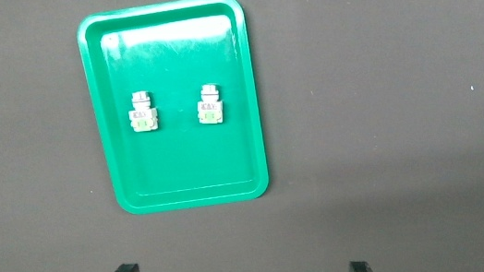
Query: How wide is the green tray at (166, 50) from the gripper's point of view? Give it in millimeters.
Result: 263 millimetres
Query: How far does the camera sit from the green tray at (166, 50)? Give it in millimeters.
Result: 584 millimetres
